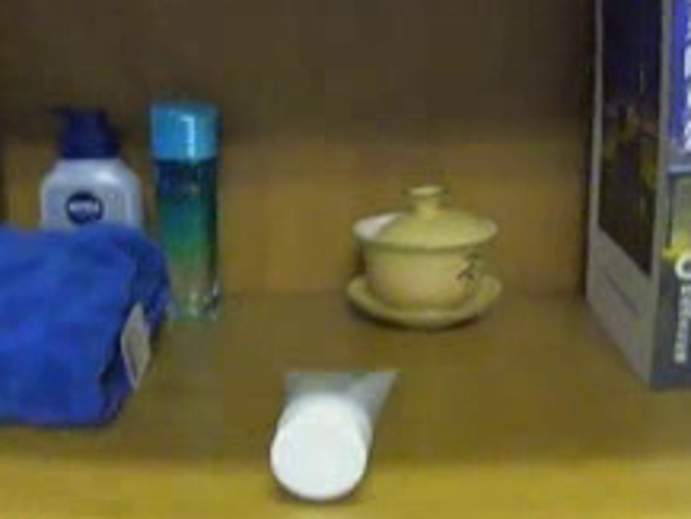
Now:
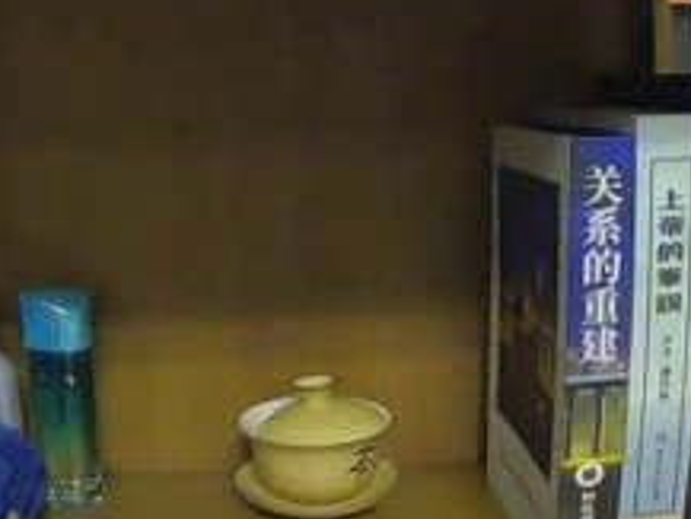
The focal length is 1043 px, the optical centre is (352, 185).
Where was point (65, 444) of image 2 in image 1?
[187, 250]
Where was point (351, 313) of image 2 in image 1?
[461, 137]
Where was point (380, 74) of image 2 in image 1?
out of view
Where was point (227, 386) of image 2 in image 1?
[342, 202]
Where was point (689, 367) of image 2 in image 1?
out of view
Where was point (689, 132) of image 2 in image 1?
out of view
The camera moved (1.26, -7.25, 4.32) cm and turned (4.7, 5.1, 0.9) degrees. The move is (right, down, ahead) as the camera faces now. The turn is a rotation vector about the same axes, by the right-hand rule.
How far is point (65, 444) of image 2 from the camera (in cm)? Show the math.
Match in image 1: (187, 250)
Lens distortion: too large to triangulate
Estimated depth ≈ 61.0 cm
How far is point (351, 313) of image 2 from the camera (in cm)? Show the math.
Match in image 1: (461, 137)
Lens distortion: too large to triangulate
Estimated depth ≈ 67.6 cm
